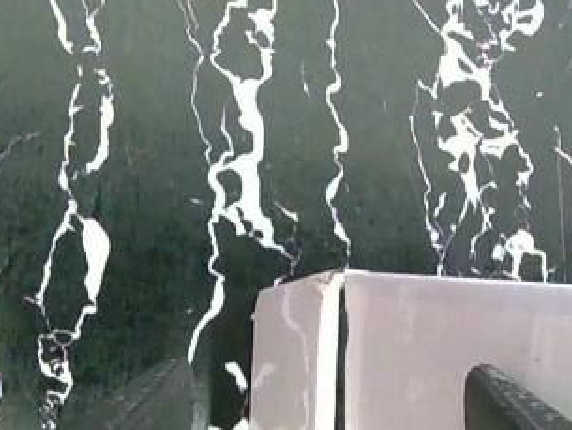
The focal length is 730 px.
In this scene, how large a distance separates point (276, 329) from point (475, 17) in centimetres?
17.7

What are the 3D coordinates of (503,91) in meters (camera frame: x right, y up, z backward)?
(0.098, 0.055, -0.328)

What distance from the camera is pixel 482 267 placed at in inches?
12.13

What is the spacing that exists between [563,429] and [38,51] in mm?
210

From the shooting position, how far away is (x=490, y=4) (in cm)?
33.4

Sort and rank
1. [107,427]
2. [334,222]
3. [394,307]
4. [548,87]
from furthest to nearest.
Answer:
1. [548,87]
2. [334,222]
3. [394,307]
4. [107,427]

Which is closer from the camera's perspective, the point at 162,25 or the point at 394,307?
the point at 394,307

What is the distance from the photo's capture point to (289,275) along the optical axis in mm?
272

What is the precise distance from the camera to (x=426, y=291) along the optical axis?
0.179m

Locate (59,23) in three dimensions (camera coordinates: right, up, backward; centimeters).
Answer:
(-7.5, 6.3, -25.6)

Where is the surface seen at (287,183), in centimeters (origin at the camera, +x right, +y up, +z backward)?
(0.1, 1.1, -27.9)

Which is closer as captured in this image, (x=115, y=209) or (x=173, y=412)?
(x=173, y=412)

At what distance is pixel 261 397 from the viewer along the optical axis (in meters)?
0.244

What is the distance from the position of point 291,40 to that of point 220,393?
0.136 metres

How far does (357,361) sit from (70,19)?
0.493 ft

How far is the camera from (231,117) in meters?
0.274

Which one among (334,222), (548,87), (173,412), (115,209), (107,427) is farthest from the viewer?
(548,87)

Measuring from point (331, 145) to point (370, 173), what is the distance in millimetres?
20

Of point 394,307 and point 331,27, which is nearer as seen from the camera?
point 394,307

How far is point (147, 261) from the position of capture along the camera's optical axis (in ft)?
0.830

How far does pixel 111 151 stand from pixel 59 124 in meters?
0.018

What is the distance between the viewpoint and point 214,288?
0.260 meters

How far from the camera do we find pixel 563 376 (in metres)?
0.135
